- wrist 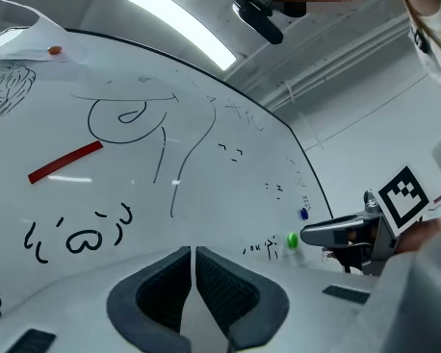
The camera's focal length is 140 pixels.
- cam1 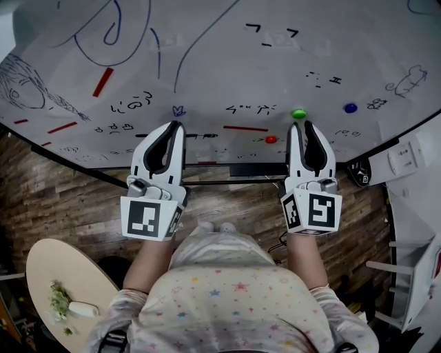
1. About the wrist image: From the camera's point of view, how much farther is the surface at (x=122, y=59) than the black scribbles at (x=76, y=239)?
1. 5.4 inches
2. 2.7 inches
1. 5.4 inches
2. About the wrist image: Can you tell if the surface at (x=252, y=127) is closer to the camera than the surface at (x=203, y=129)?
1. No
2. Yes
1. No
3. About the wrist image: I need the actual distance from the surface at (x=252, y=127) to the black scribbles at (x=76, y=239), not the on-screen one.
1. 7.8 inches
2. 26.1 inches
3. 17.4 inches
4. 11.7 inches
3. 17.4 inches
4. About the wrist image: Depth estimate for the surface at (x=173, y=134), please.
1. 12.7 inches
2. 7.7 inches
2. 7.7 inches
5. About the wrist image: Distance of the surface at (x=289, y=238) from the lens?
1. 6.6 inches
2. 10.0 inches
2. 10.0 inches
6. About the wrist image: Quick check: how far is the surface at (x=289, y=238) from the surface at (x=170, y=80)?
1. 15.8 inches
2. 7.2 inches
1. 15.8 inches
